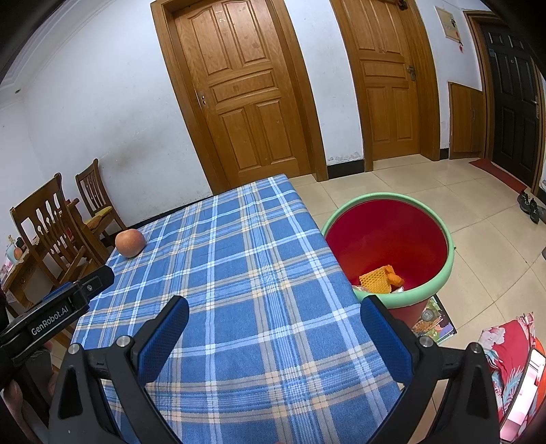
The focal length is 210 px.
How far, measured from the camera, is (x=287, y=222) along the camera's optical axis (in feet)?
1.205

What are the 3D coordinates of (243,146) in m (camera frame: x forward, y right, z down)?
(1.712, -0.262, -0.801)

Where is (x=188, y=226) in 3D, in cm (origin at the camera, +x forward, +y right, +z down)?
(46.1, -19.8, -2.6)

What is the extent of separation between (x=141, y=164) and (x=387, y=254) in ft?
6.053

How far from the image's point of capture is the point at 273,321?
225 mm

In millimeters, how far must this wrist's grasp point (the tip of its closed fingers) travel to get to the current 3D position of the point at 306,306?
115

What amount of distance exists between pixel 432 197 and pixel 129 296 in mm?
1725

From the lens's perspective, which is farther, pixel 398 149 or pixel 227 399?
pixel 398 149

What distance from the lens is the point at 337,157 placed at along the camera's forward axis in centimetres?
160.0

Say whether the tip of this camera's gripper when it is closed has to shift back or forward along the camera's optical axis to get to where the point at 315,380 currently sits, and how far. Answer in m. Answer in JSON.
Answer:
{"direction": "forward", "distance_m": 0.031}

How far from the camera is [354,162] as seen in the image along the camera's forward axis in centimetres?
162.2

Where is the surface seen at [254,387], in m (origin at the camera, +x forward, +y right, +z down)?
(0.168, -0.019, 0.147)

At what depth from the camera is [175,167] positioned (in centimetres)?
152.8

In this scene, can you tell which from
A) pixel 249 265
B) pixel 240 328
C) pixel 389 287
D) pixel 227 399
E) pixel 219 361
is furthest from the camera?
pixel 389 287

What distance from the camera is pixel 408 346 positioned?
60mm

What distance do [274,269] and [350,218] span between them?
8.45 inches

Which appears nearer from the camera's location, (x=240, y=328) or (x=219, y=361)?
(x=219, y=361)

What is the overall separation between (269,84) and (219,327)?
178.1cm

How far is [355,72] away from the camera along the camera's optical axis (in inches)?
45.61

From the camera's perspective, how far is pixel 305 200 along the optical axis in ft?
5.015

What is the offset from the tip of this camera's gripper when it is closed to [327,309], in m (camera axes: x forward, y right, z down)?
(0.089, 0.059, 0.044)

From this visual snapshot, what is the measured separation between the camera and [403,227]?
0.386 m

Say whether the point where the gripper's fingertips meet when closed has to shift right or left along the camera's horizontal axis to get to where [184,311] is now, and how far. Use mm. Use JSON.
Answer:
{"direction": "left", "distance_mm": 49}

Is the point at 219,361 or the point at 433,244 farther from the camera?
the point at 433,244

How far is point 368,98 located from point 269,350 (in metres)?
2.057

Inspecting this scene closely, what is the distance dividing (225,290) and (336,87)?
1.634 meters

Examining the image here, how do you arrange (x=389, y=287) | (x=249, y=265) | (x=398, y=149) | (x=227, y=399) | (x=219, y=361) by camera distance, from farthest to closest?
(x=398, y=149) → (x=389, y=287) → (x=249, y=265) → (x=219, y=361) → (x=227, y=399)
